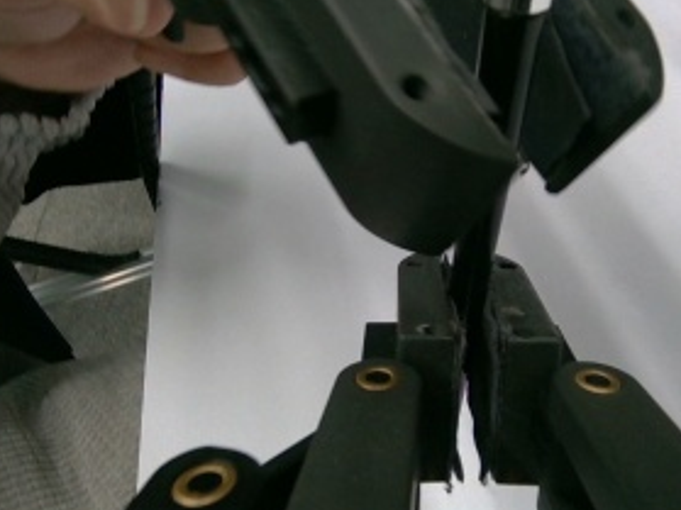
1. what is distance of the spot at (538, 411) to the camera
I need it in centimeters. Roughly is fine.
approx. 8cm
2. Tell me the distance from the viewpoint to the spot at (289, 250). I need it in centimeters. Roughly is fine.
approx. 24cm
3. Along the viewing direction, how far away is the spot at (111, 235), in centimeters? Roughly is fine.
approx. 144cm
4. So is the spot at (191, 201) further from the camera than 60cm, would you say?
no
